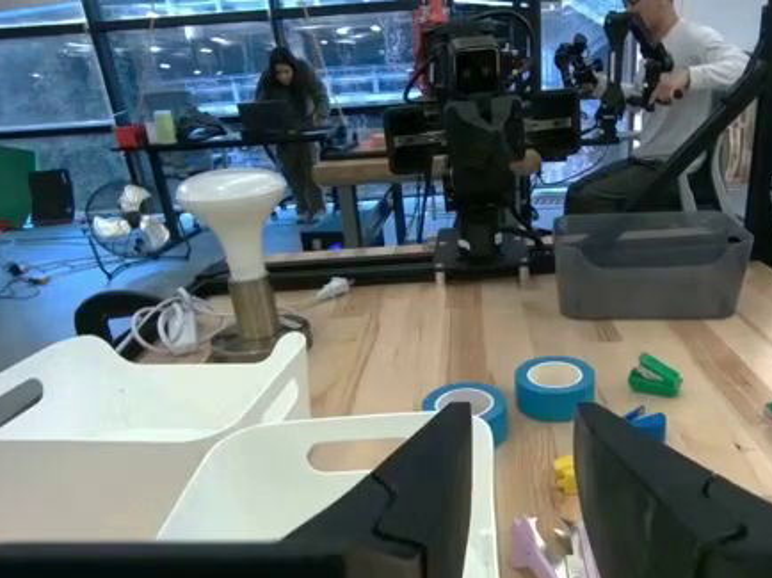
whats the distance to the roll at 554,383 from the gripper fingers
about 341 millimeters
whats the distance to the white plastic tub at 64,450 from the gripper fingers
about 292 millimeters
